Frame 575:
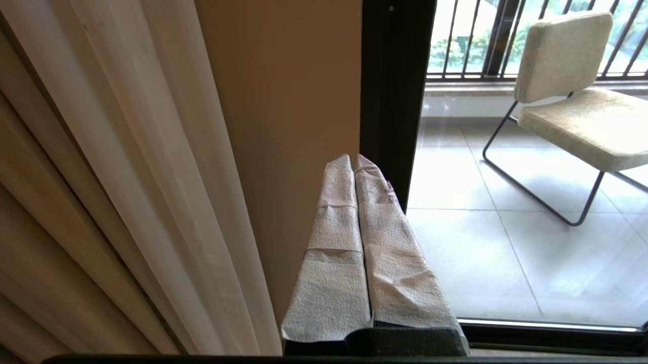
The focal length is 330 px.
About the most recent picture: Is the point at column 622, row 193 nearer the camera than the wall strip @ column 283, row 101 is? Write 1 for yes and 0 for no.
0

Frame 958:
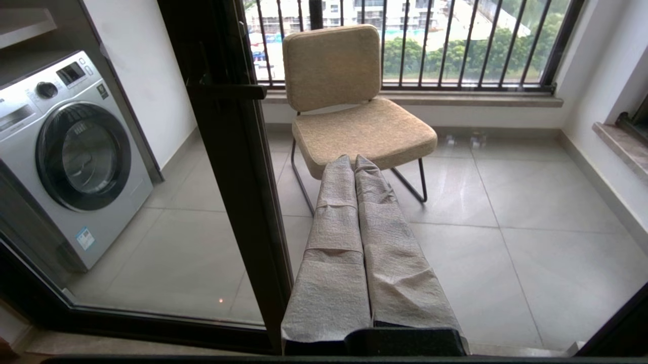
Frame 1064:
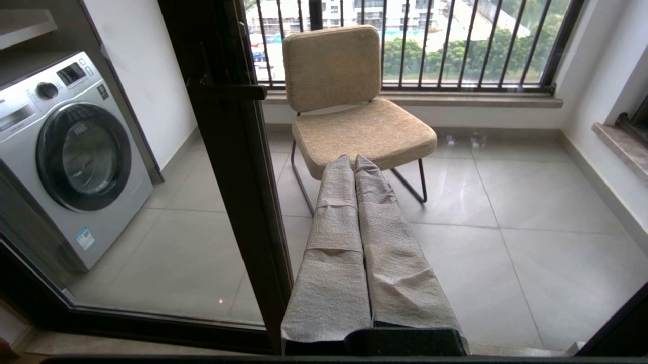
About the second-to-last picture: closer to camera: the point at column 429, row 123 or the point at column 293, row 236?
point at column 293, row 236

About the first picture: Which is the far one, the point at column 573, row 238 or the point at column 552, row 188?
point at column 552, row 188

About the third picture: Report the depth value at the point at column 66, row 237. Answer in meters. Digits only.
1.15

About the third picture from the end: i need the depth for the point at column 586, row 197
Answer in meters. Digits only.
1.67

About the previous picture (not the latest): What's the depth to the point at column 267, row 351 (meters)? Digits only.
1.13

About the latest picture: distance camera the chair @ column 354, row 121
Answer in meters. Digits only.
1.63

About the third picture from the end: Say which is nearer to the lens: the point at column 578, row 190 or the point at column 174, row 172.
point at column 174, row 172

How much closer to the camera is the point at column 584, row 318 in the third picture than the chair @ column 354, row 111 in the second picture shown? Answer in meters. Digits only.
0.50

